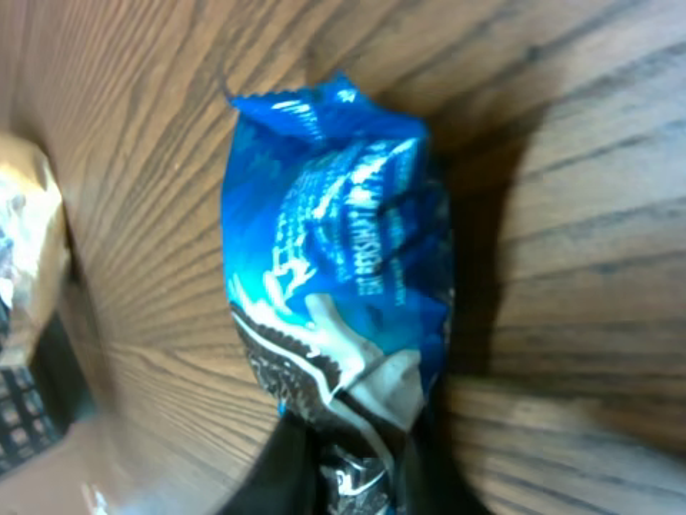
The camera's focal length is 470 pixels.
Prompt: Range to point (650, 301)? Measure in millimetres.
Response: 70 mm

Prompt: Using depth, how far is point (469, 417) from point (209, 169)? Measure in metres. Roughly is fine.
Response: 0.12 m

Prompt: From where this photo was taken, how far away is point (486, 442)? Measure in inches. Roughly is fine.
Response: 4 in

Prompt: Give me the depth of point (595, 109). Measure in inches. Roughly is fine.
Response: 3 in

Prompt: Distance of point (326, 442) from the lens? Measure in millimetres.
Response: 73 mm

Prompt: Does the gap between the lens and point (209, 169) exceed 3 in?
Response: yes

